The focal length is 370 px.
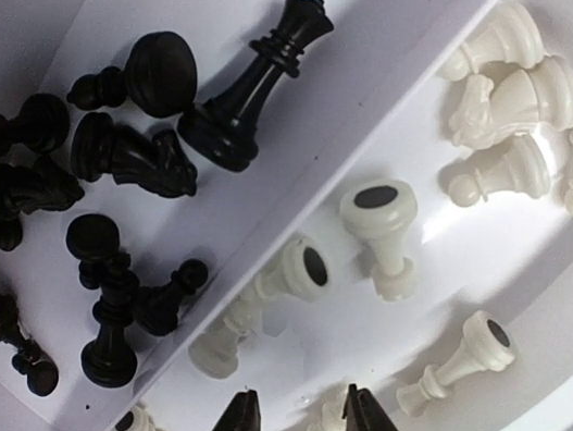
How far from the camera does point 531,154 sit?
2.81 inches

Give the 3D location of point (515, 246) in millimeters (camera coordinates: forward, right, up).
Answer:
(89, 63, -9)

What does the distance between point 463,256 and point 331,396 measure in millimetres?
64

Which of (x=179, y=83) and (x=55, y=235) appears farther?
(x=55, y=235)

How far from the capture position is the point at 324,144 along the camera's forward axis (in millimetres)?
87

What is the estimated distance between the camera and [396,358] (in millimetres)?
106

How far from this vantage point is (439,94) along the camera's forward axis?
3.05 inches

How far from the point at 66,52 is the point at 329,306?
0.335ft

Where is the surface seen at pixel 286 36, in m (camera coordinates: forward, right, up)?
(0.071, 0.000, 0.037)

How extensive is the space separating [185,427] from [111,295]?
2.78 inches

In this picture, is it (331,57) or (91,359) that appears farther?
(91,359)

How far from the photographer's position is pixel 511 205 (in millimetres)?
85

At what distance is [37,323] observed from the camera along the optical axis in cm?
12.3

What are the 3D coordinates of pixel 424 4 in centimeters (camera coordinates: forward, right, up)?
(7.2, 3.1, 4.8)

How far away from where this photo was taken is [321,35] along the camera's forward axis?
0.234 feet

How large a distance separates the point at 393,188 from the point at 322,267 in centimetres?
2.6

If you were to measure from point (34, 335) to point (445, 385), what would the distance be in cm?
15.6

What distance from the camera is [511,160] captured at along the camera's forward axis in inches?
3.00

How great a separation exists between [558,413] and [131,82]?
0.626 feet

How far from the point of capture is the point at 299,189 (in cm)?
7.7

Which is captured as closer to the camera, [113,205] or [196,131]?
[196,131]
